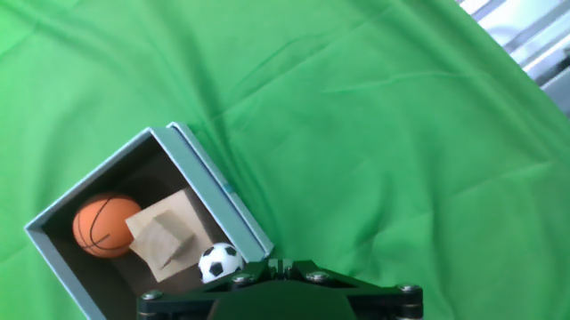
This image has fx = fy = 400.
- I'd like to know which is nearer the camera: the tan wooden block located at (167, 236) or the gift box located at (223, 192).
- The tan wooden block.
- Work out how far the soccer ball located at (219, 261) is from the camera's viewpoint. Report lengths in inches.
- About 12.1 in.
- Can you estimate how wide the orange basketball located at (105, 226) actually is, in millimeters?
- About 50 mm.
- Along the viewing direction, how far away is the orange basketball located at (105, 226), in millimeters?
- About 349 mm.
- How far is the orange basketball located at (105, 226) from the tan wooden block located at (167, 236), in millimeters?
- About 76 mm.
